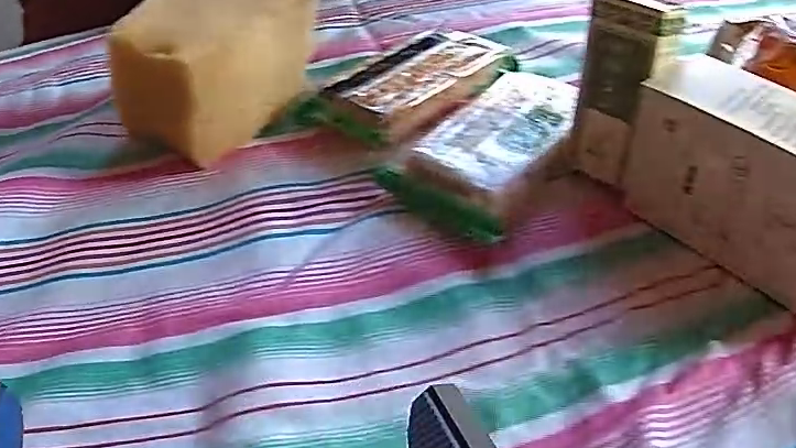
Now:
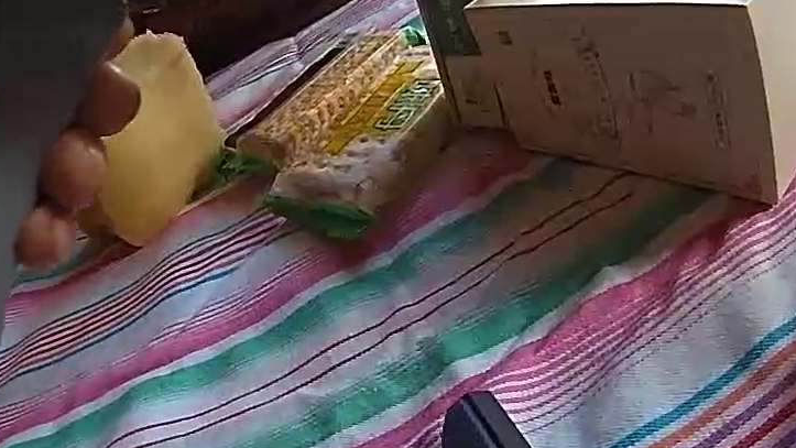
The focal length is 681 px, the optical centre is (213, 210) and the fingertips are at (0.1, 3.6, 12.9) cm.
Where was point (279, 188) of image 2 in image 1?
[396, 165]
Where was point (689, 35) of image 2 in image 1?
out of view
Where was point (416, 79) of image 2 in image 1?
[538, 109]
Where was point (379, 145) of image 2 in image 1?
[507, 160]
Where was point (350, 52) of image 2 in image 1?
[448, 47]
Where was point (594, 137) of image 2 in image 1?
[706, 230]
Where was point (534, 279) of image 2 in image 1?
[656, 332]
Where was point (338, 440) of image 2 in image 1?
[505, 436]
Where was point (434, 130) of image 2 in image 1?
[550, 163]
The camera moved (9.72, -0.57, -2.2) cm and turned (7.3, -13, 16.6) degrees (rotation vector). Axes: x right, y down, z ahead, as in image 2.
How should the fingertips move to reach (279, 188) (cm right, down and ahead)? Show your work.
Match in image 1: (396, 165)
Lens distortion: small
Without the rotation = (396, 165) rotated by (-7.3, 13, -16.6) degrees = (562, 173)
Disparity in x = 562 - 279 = 283 px
Pixels from centre = 562 - 213 = 349 px
Depth = (focal length * move right - pixels from centre * move ahead) / disparity = (681 * 9.72 - 349 * (-2.2)) / 283 = (6619.32 - (-767.8)) / 283 = 7387.12 / 283 = 26.1 cm
Right of the camera = (x - centre x) * depth / focal length = (279 - 213) * 26.1 / 681 = 2.5 cm
Down from the camera = (y - centre y) * depth / focal length = (188 - 210) * 26.1 / 681 = -0.8 cm
Offset = (right, down, depth) - fingertips = (2.5, -0.8, 26.1) - (0.1, 3.6, 12.9) = (2.4, -4.4, 13.2) cm
Between the fingers? no
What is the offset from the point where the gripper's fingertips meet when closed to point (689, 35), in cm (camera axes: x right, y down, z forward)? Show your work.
Match in image 1: out of view, so can't triangulate
Depth: about 11.9 cm
Right of the camera: about 10.5 cm
Down from the camera: about -3.8 cm
Offset = (right, down, depth) - fingertips = (10.5, -3.8, 11.9) - (0.1, 3.6, 12.9) = (10.4, -7.4, -1.0) cm
Between the fingers? no
